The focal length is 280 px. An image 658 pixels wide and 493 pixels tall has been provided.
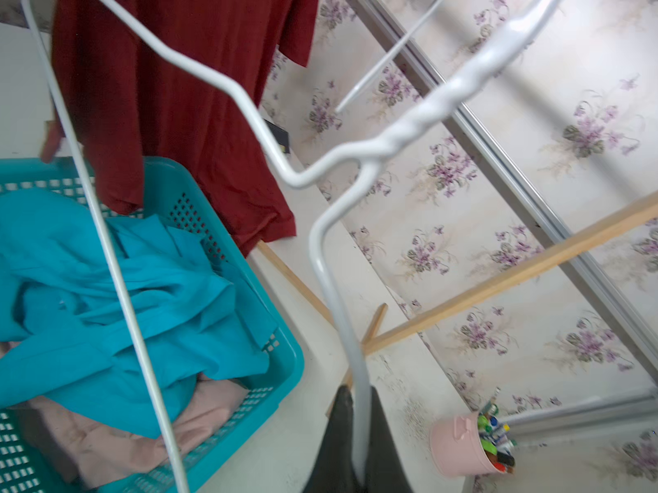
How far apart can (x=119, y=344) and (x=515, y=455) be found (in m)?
0.780

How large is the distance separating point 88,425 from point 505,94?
0.746 metres

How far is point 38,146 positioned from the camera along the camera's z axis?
17.22 inches

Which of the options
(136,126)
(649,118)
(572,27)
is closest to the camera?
(136,126)

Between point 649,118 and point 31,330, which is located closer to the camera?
point 31,330

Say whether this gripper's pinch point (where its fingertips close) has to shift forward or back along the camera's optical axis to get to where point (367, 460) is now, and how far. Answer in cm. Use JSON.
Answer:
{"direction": "back", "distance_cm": 2.9}

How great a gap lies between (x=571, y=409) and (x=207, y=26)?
2.959 feet

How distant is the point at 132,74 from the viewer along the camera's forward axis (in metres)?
0.280

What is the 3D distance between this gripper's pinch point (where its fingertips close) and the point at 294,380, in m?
0.279

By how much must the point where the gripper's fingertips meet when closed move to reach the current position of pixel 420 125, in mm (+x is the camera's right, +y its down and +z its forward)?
(7, -71, -45)

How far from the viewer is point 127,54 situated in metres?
0.266

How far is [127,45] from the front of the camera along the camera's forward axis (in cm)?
26.2

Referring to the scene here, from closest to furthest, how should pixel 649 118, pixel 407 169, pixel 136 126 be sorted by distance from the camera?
pixel 136 126, pixel 649 118, pixel 407 169

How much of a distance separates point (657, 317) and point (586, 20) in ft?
1.609

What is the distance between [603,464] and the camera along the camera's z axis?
1.485 ft

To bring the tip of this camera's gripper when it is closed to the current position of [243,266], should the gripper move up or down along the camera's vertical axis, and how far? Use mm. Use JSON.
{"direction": "up", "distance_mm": 24}

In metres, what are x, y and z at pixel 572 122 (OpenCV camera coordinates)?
(0.434, -0.206, 0.449)

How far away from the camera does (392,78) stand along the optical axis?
2.034ft

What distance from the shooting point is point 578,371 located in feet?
1.730

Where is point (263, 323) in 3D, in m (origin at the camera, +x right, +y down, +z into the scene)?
(-0.081, 0.092, 0.365)

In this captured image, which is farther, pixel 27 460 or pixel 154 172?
pixel 154 172

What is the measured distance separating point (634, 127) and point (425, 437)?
638mm

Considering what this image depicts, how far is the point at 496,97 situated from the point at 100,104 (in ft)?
1.994

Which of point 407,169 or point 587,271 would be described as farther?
point 407,169

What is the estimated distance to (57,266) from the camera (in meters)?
0.253

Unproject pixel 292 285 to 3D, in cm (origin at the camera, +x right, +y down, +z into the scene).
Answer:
(-6.8, 7.1, 55.8)

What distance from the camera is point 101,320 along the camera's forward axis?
25.7 centimetres
